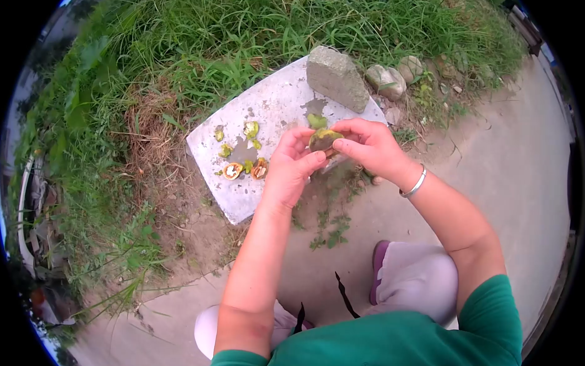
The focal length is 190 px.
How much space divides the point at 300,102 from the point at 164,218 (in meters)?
0.64

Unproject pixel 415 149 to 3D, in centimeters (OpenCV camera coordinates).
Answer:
(44.5, -12.2, 58.0)

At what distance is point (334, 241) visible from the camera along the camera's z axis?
0.56 m

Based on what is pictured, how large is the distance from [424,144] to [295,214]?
0.53 metres

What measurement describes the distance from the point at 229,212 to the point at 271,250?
175 millimetres

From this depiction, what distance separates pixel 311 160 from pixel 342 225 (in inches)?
14.15

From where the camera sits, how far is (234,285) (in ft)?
0.80

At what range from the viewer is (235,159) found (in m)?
0.40

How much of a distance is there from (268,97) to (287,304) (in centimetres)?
63.2

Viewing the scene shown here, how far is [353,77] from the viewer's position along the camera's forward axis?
0.31 metres

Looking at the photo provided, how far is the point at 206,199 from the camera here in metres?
0.61

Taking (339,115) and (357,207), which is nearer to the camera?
(339,115)

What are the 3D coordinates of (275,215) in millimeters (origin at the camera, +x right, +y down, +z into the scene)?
(-25, 46, 271)

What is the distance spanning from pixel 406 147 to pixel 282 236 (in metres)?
0.56

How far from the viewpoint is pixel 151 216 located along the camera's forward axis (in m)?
0.59

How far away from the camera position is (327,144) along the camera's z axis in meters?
0.26

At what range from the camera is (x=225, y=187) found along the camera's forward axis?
0.40 meters

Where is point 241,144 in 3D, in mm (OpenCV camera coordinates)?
(-111, -84, 402)

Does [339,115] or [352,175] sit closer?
[339,115]

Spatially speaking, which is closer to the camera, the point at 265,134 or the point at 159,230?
the point at 265,134

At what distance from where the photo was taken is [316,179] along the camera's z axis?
0.59 metres
